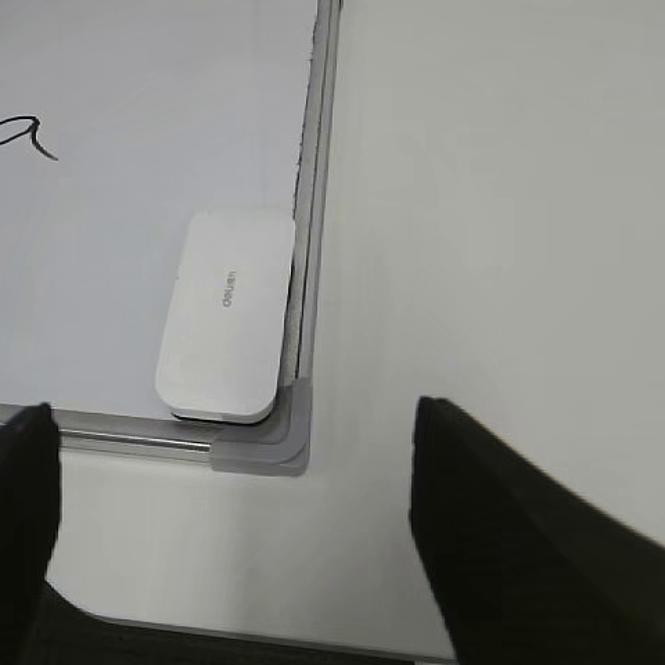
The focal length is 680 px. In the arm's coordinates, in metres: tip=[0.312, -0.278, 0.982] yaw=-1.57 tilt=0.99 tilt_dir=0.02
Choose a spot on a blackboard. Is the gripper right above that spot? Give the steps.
Blackboard: pixel (313, 208)
Spot straight below the gripper: (242, 626)
Gap right in the picture ≈ 0.051 m
Gap up in the picture ≈ 0.244 m
Picture right, in the arm's axes = (cos(yaw), sin(yaw)) = (cos(-1.57), sin(-1.57)) = (0.001, -1.000)
Picture up, in the arm's axes = (-sin(yaw), cos(yaw)) = (1.000, 0.001)
Move = gap right · picture right + gap up · picture up = 0.051 · (0.001, -1.000) + 0.244 · (1.000, 0.001) = (0.244, -0.051) m
New position = tip + move = (0.312, -0.278) + (0.244, -0.051) = (0.556, -0.329) m
Distance to move = √(0.244² + (-0.051)²) = 0.249 m
Lined up (within 0.02 m)? 0.249 ≥ 0.02, so no
